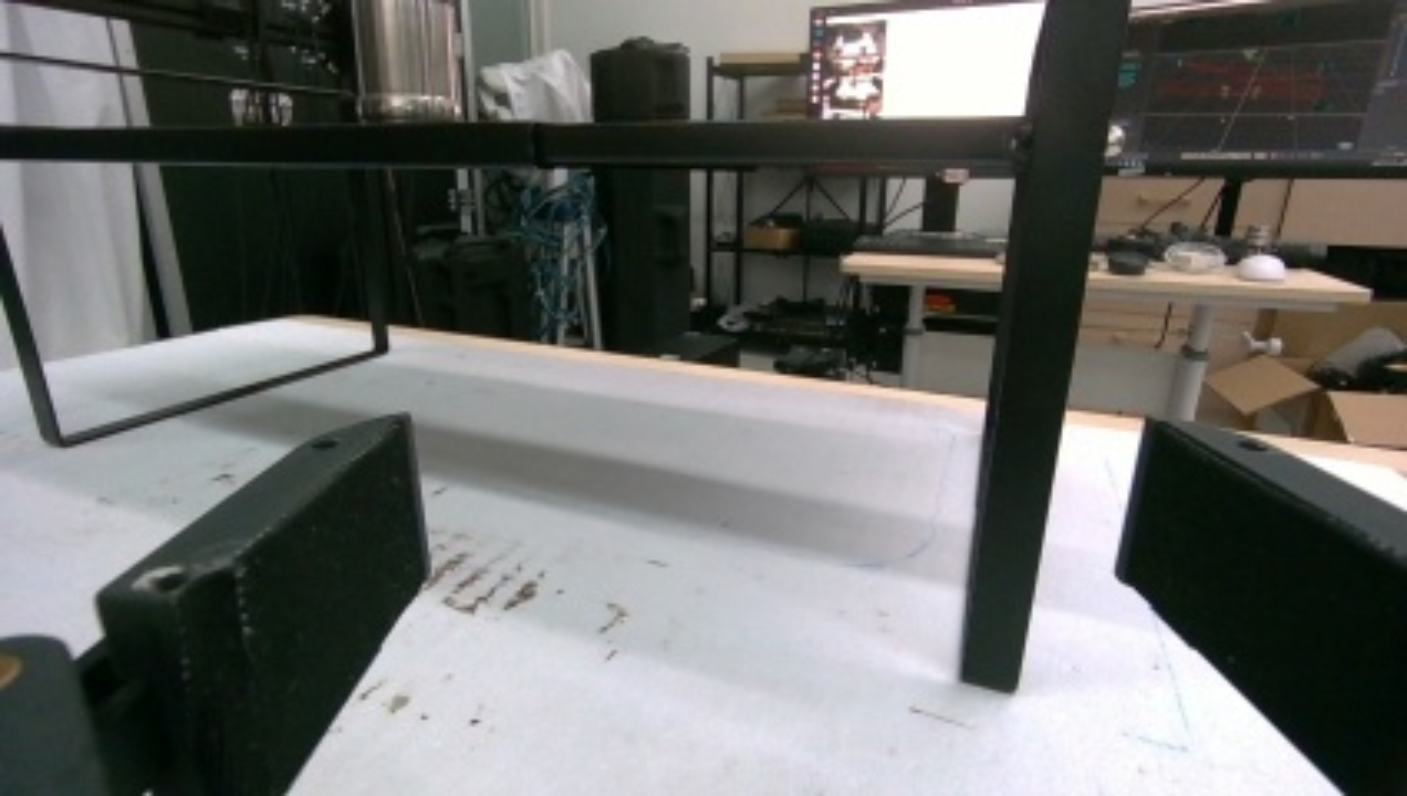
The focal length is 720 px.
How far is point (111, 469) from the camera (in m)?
0.330
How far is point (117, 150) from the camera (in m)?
0.282
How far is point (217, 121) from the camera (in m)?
1.748
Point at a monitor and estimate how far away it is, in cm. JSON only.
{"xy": [920, 58], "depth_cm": 151.0}
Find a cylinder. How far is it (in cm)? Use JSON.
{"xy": [406, 54], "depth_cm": 29.5}
